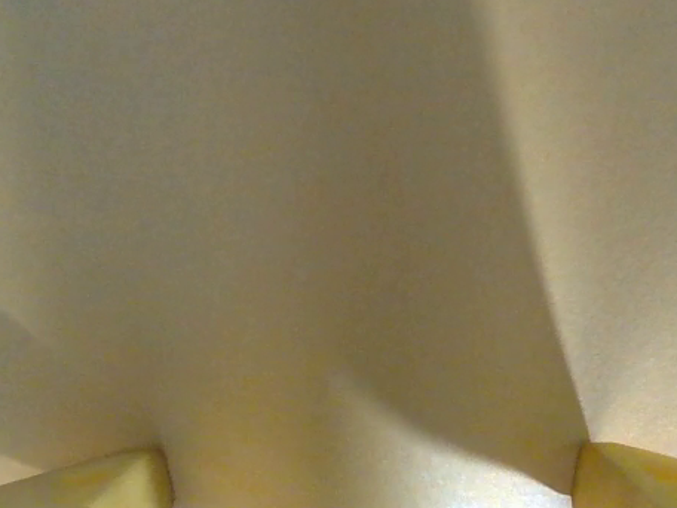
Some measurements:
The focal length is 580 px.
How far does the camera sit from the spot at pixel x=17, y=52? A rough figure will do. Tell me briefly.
The range from the camera to the spot at pixel x=17, y=52 is 3 inches.
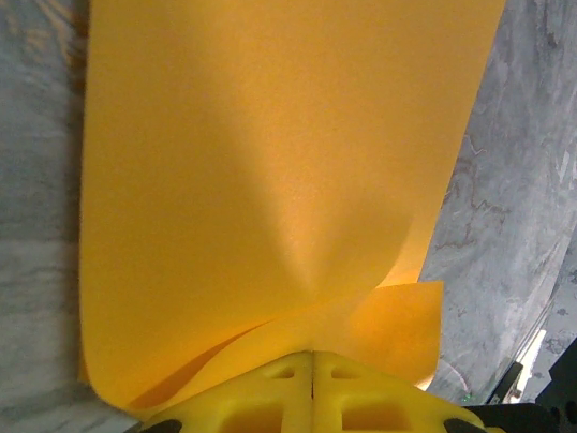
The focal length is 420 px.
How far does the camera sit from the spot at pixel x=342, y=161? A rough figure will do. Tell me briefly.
The range from the camera to the spot at pixel x=342, y=161 is 3 inches.
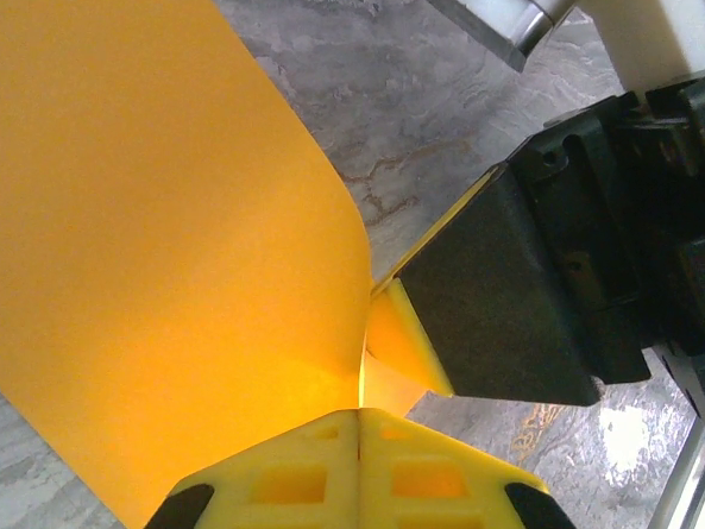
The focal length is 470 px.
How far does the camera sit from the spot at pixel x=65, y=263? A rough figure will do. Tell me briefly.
The range from the camera to the spot at pixel x=65, y=263 is 5 inches.
